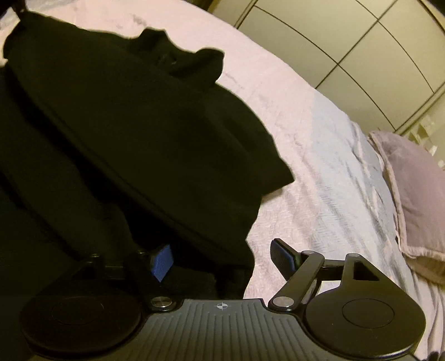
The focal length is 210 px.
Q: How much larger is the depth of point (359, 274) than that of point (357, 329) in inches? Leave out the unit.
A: 1.4
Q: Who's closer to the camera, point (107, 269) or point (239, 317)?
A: point (239, 317)
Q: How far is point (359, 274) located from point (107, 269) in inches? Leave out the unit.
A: 4.4
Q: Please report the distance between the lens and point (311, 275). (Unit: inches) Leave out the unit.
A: 2.9
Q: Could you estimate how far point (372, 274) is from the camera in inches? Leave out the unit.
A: 2.7
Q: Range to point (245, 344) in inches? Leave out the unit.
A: 1.6
